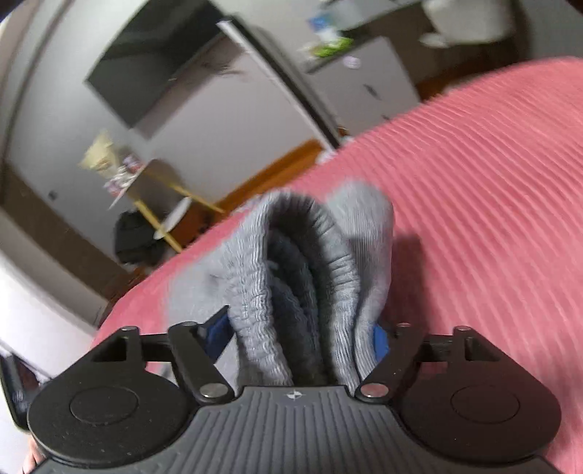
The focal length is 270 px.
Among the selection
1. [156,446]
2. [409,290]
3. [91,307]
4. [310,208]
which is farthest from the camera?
[91,307]

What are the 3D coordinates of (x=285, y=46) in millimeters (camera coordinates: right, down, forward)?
(-50, -1083, 1181)

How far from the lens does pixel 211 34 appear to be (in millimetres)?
1089

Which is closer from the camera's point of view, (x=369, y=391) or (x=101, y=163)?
(x=369, y=391)

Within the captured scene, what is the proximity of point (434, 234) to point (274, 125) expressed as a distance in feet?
5.061

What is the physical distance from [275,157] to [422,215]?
1570 millimetres

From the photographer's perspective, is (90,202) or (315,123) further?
(90,202)

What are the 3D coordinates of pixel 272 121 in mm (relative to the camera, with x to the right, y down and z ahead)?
(-139, -781, 1562)

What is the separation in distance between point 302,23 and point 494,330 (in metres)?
1.564

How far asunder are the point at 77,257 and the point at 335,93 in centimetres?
249.3

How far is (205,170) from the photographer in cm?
175.6

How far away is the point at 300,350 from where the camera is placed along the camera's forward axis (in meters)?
0.114

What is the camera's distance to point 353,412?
5.1cm

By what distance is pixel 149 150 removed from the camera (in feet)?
5.266

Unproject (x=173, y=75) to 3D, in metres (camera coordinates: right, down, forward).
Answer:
(-0.695, -0.981, 1.217)

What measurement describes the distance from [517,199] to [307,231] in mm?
247

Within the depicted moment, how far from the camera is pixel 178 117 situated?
1.486 m

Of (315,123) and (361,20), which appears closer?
(361,20)

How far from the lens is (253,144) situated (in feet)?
5.446

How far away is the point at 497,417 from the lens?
39 millimetres

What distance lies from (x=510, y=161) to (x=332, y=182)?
27.2 cm

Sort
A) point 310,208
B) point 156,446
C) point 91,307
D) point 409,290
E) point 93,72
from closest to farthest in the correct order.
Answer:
point 156,446 → point 310,208 → point 409,290 → point 93,72 → point 91,307

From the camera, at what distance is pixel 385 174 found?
35.8 centimetres
